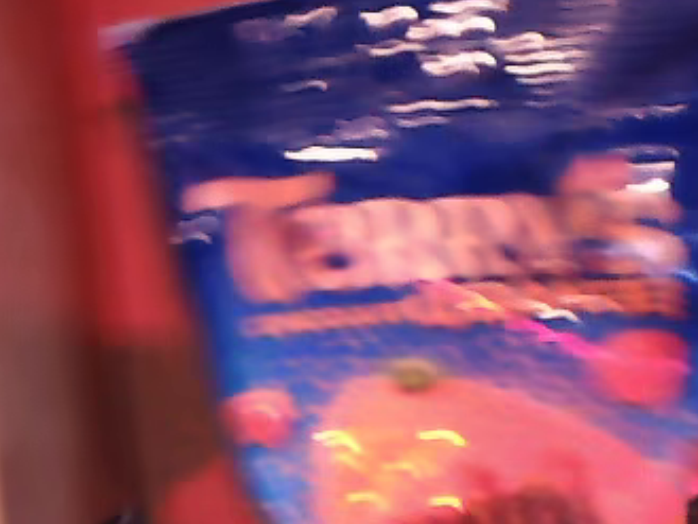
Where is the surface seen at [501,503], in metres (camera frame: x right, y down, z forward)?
(0.028, 0.044, 0.170)

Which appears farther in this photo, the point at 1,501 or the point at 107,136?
the point at 107,136

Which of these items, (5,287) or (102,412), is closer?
(5,287)

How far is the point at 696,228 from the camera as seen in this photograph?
0.170 m

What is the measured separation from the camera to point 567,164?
0.552ft

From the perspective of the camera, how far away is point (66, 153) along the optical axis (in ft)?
0.643

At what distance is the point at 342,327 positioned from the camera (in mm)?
176

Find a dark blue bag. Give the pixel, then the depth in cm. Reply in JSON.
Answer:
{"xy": [474, 247], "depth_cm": 17.3}

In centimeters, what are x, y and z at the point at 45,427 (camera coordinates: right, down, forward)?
(-5.2, 2.9, 16.6)

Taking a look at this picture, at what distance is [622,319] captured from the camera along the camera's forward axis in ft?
0.564

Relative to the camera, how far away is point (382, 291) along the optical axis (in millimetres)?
175

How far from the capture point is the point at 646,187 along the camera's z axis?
0.169 metres

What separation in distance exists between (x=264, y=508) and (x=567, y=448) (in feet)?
0.185

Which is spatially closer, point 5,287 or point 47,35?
point 5,287

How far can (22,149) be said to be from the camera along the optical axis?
173 mm

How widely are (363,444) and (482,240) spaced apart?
0.043m

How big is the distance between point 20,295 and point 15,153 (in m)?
0.026

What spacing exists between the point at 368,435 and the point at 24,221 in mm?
71
